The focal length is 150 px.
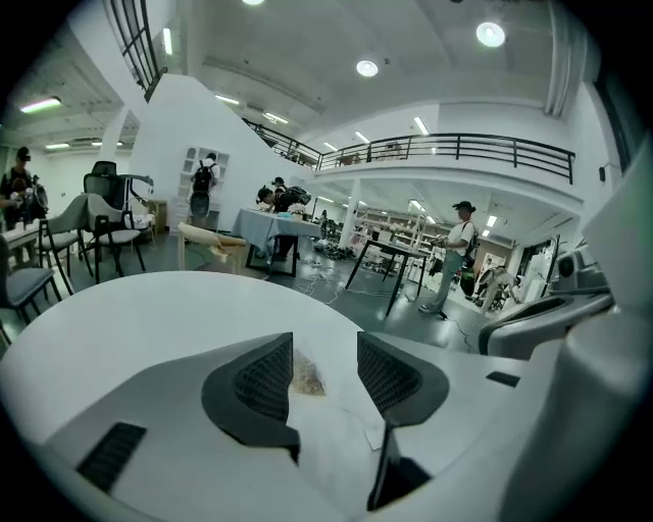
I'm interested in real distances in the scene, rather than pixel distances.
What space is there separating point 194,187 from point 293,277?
94.76 inches

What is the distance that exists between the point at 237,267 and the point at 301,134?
34.514 feet

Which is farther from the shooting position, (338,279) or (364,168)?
(364,168)

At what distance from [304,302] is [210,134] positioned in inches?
179.58

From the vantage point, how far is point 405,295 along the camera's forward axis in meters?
2.58

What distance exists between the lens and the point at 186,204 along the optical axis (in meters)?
2.52

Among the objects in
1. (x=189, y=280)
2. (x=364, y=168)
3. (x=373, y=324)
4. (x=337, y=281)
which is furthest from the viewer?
(x=364, y=168)

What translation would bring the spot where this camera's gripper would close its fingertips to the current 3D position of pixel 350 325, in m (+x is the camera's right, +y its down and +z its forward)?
(0.035, 0.072, 0.156)

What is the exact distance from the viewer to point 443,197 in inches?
157.99

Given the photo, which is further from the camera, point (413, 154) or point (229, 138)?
point (413, 154)

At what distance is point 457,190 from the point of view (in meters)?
3.10

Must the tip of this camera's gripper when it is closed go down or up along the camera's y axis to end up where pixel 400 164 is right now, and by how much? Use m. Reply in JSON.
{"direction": "up", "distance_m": 2.572}

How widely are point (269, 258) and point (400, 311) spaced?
178.4 cm

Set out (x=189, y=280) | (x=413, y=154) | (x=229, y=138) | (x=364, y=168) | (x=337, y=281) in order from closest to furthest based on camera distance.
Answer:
(x=189, y=280) → (x=337, y=281) → (x=229, y=138) → (x=413, y=154) → (x=364, y=168)

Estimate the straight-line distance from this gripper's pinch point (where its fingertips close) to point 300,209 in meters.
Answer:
1.73

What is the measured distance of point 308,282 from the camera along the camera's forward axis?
7.038 ft

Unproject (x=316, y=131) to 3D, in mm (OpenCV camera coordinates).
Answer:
(-532, -6798, 6965)

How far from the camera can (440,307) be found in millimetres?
1991

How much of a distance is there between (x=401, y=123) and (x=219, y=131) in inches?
263.78

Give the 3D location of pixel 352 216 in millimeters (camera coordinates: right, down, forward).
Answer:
(858, -1353, 5023)

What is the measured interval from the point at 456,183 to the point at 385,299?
10.641 feet

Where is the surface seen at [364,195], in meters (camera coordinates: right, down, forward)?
(1.552, -2.534, 5.979)

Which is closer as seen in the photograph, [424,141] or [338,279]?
[338,279]

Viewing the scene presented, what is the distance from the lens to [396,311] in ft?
6.25

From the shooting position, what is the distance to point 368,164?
14.416 feet

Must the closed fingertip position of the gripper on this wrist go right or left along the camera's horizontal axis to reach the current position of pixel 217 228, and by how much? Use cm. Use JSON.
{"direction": "left", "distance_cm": 259.6}

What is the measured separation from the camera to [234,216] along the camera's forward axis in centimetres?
365.9
